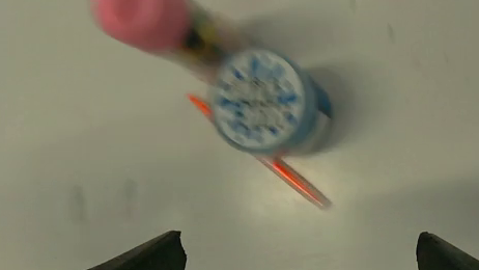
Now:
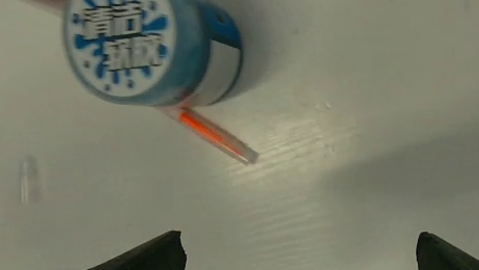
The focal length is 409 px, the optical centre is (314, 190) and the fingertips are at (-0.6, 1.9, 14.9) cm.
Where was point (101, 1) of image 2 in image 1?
[246, 75]
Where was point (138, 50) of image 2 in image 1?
[270, 115]
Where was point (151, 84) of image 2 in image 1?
[277, 141]
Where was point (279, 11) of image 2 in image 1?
[366, 93]
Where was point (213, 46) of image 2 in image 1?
[319, 116]
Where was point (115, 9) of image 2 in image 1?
[257, 83]
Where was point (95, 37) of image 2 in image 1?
[237, 101]
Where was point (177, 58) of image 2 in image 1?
[300, 125]
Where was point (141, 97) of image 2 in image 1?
[265, 149]
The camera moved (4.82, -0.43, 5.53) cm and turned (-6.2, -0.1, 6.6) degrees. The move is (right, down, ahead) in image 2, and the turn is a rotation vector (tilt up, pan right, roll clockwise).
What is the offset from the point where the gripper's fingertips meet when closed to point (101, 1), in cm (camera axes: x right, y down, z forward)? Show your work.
In image 1: (246, 75)
Lens distortion: small
Without the rotation = (246, 75) rotated by (6.2, 0.1, -6.6) degrees = (228, 35)
Parallax in x = 228 - 101 = 127 px
Pixels from centre = 228 - 314 = -86 px
Depth = (focal length * move right - pixels from centre * move ahead) / parallax = (409 * 4.82 - (-86) * 5.53) / 127 = (1971.38 - (-475.58)) / 127 = 2446.96 / 127 = 19.3 cm
Right of the camera: about -10.3 cm
Down from the camera: about -9.0 cm
From the fingertips = (right, down, depth) - fingertips = (-10.3, -9.0, 19.3) - (-0.6, 1.9, 14.9) = (-9.7, -10.9, 4.4) cm
Between the fingers? no
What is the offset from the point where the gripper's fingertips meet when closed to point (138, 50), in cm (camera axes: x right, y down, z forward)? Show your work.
In image 1: (270, 115)
Lens distortion: small
Without the rotation = (270, 115) rotated by (6.2, 0.1, -6.6) degrees = (258, 74)
Parallax in x = 258 - 138 = 120 px
Pixels from centre = 258 - 314 = -56 px
Depth = (focal length * move right - pixels from centre * move ahead) / parallax = (409 * 4.82 - (-56) * 5.53) / 120 = (1971.38 - (-309.68)) / 120 = 2281.06 / 120 = 19.0 cm
Right of the camera: about -8.3 cm
Down from the camera: about -6.6 cm
From the fingertips = (right, down, depth) - fingertips = (-8.3, -6.6, 19.0) - (-0.6, 1.9, 14.9) = (-7.7, -8.5, 4.1) cm
Between the fingers? no
